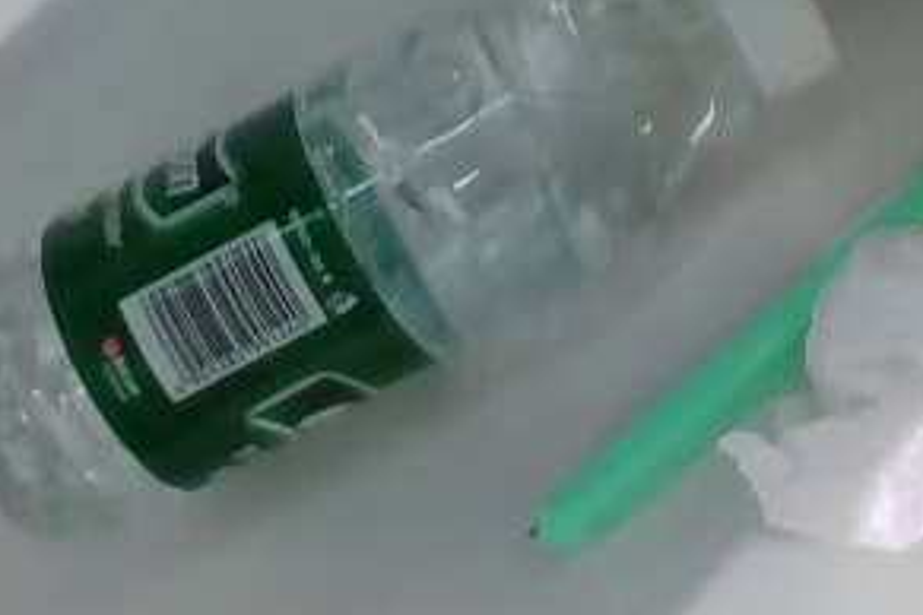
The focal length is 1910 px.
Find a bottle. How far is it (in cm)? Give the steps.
Pixel: (388, 223)
Edge pixels: (318, 79), (443, 360)
Size in pixels = sqrt((443 - 318)**2 + (360 - 79)**2) = 308 px
Real size ~ 5.8 cm
Depth = focal length * real size / size in pixels = 1910 * 5.8 / 308 = 36.0 cm
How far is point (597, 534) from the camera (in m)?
0.362
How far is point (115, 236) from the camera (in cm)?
35.4
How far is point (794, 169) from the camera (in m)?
0.391
